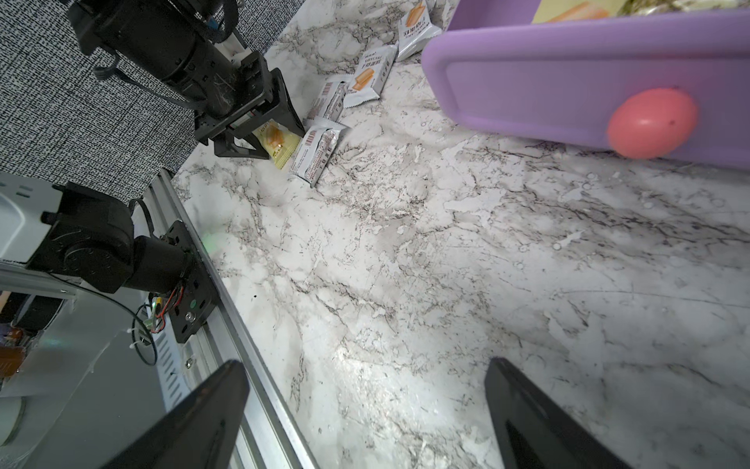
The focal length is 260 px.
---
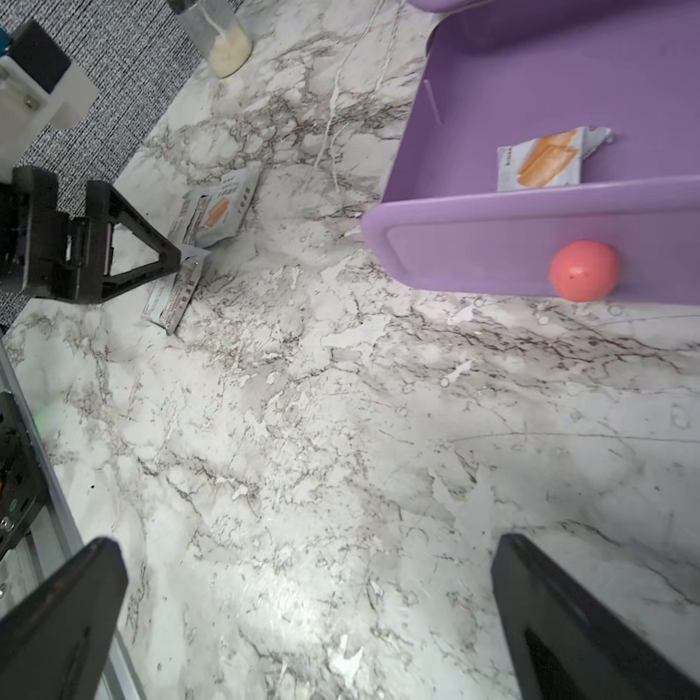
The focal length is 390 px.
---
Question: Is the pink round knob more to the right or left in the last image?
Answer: Right.

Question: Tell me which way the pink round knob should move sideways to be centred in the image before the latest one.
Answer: Left.

